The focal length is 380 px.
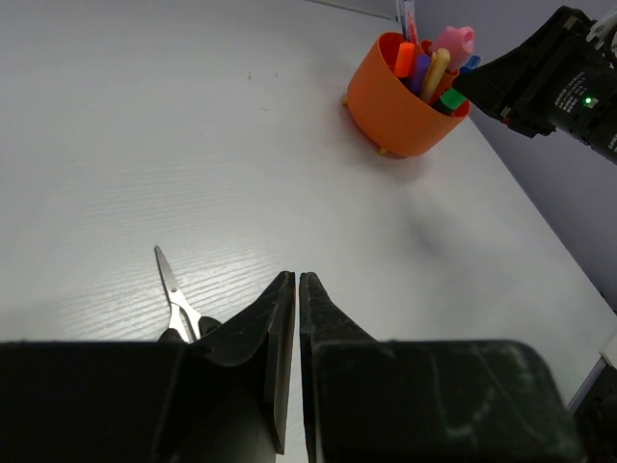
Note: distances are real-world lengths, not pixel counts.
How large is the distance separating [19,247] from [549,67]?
0.427m

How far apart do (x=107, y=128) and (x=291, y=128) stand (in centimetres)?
19.6

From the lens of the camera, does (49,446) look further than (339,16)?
No

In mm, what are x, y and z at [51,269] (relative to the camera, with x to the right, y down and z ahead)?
(-171, 21, 246)

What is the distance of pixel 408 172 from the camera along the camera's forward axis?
1.689 feet

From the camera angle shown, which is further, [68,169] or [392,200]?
[392,200]

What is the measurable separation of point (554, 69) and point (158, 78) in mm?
366

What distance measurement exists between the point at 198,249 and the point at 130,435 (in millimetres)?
285

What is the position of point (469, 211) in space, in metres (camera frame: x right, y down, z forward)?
(0.229, -0.036, 0.542)

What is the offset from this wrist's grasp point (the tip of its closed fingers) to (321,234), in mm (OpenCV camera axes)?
(16, -18, 228)

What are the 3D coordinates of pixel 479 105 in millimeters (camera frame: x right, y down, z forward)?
(169, -132, 377)

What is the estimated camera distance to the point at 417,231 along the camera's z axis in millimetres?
458

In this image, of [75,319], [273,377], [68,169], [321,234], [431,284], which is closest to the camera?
[273,377]

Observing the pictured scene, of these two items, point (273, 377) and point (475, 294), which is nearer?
point (273, 377)

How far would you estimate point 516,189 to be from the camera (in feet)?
2.165

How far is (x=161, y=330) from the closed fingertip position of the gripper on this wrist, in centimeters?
15.5

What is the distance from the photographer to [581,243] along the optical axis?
0.672 m

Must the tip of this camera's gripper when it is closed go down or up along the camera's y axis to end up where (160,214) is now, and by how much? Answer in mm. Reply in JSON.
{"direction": "up", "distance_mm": 34}

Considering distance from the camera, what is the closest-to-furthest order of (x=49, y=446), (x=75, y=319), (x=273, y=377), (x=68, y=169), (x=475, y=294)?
(x=49, y=446) → (x=273, y=377) → (x=75, y=319) → (x=68, y=169) → (x=475, y=294)

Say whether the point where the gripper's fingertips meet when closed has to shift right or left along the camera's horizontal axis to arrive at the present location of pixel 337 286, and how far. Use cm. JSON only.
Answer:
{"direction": "right", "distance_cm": 3.1}

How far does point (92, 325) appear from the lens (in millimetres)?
241

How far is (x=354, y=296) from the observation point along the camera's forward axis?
358 millimetres

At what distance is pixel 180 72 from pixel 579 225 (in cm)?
69.5

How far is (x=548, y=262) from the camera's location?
579 millimetres

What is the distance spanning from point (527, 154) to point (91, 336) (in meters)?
0.761

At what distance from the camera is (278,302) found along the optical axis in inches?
4.23

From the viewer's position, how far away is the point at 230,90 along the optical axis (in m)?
0.424
